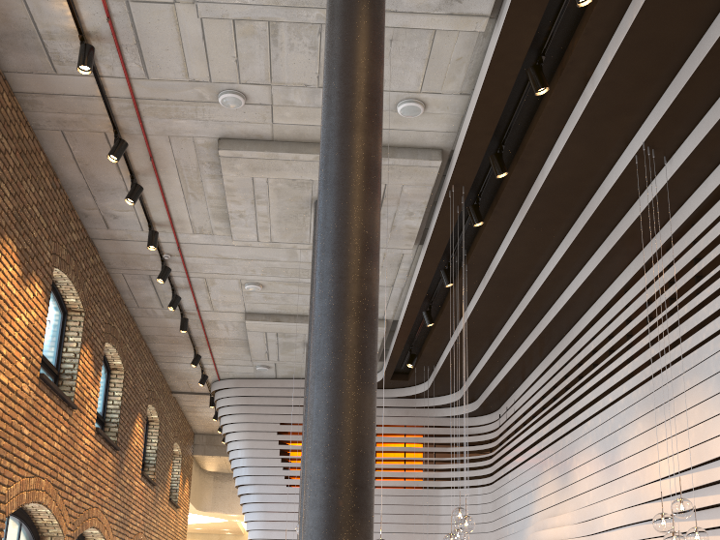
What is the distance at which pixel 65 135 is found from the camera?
29.6ft

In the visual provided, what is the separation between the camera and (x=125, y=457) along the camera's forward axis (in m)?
14.0

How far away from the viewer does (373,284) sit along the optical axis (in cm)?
480

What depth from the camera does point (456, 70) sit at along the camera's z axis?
792 centimetres

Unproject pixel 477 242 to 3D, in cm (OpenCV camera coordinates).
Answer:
(145, -33, 1081)

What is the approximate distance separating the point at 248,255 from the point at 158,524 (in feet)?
27.9

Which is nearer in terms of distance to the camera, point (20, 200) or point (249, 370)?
point (20, 200)

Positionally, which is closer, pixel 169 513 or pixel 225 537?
pixel 169 513

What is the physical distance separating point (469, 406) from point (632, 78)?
33.9 feet

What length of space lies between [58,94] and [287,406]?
10.3 m

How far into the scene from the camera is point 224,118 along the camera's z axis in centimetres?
868

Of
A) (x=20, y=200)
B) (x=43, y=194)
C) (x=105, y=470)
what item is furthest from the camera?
(x=105, y=470)

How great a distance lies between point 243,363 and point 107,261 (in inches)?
202

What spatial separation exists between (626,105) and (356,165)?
3.67m

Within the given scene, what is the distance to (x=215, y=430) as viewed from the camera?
2262 centimetres

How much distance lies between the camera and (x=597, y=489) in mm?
10247

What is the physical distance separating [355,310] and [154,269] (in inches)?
323

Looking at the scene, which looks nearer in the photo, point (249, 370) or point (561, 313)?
point (561, 313)

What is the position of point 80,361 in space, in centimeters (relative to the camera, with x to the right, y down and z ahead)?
(-368, 120, 1100)

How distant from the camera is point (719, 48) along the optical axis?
674 centimetres

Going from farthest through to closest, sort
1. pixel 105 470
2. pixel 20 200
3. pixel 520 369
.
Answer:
pixel 520 369, pixel 105 470, pixel 20 200

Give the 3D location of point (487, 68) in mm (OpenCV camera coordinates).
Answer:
(1074, -1701, 7573)

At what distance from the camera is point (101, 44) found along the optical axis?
7.63m
